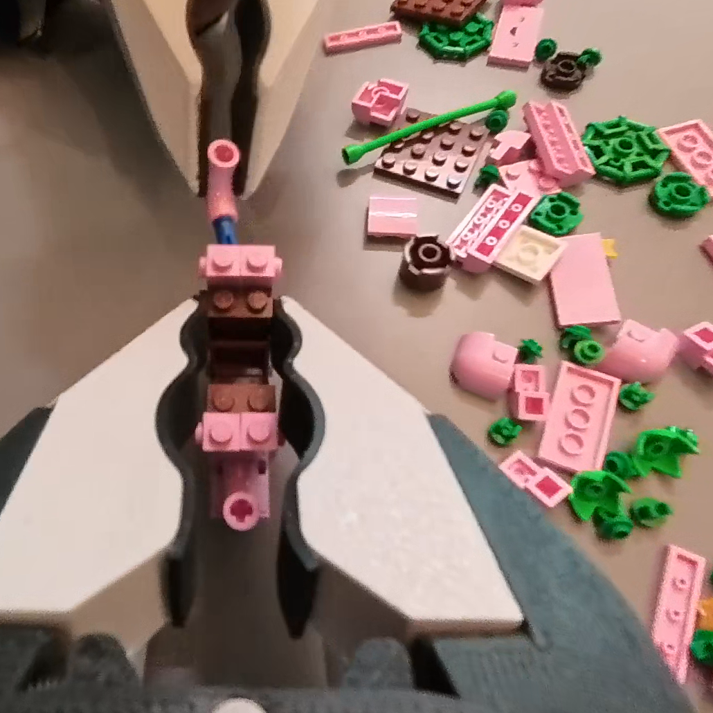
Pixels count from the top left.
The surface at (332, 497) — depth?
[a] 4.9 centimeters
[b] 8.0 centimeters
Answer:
b
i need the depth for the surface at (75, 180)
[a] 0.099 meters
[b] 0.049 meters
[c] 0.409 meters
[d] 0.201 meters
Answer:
d
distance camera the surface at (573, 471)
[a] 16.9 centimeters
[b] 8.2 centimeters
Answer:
a
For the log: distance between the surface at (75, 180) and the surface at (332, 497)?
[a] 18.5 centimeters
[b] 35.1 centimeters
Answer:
a
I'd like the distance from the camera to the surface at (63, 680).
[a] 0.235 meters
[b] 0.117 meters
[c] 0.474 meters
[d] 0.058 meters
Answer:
d
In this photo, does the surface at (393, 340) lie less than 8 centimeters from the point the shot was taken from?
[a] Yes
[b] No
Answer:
b
